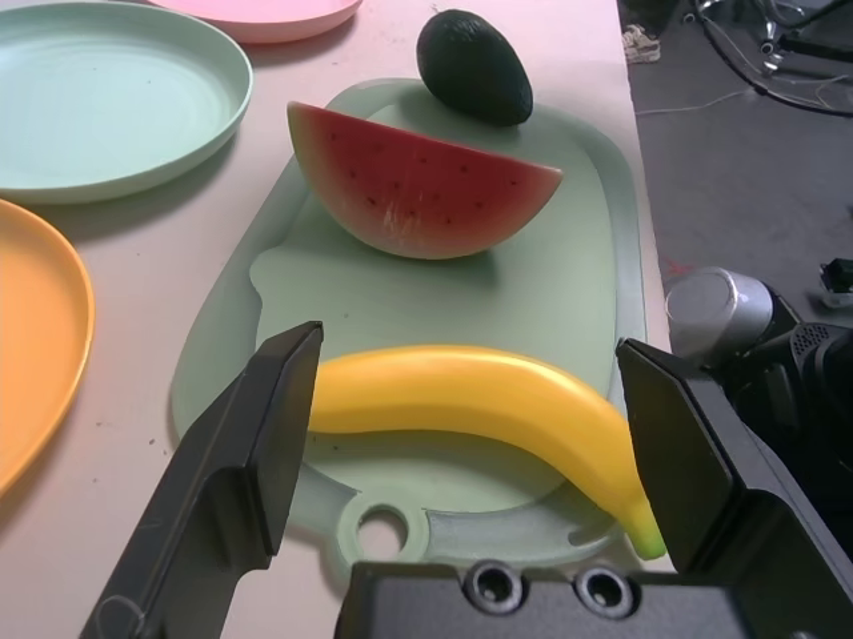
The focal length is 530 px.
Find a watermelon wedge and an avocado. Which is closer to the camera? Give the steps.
Watermelon wedge: pixel (416, 196), depth ≈ 25.2 cm
Avocado: pixel (469, 67), depth ≈ 34.4 cm
Compare the depths: 25.2 < 34.4
Closer to the camera: watermelon wedge
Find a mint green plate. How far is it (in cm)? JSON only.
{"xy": [123, 93], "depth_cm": 33.5}
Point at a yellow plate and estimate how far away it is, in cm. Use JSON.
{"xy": [45, 286], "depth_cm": 24.3}
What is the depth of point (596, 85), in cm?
42.2
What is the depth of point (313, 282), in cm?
26.5
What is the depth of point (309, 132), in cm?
23.7
